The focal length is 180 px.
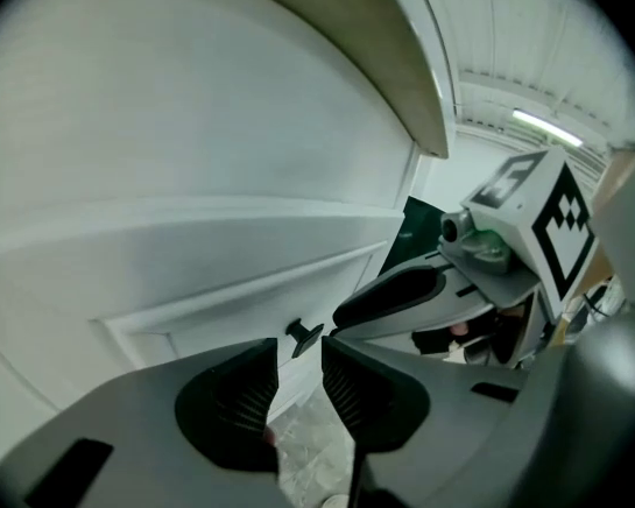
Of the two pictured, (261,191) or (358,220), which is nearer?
(261,191)

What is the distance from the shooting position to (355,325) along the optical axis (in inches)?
4.05

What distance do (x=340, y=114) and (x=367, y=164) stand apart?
5.2 centimetres

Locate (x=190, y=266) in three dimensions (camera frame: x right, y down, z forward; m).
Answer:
(-0.051, 0.005, 0.060)

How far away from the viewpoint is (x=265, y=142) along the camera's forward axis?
68mm

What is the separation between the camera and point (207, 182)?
5.8 cm

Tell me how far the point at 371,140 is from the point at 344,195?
4.9cm

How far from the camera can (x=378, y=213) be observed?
17.3 cm

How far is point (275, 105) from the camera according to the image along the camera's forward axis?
6.1 cm

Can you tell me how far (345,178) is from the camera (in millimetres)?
120

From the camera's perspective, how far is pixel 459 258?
0.343ft

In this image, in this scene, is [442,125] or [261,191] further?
[442,125]

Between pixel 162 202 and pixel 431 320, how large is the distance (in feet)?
0.41

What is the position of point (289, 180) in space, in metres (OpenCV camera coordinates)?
(-0.014, -0.039, 0.087)

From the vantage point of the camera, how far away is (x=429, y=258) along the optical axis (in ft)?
0.45

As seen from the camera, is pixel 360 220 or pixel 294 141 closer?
pixel 294 141

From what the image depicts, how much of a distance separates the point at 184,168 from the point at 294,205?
5.7 centimetres

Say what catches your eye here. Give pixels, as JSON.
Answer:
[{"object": "small black knob", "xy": [304, 338]}]
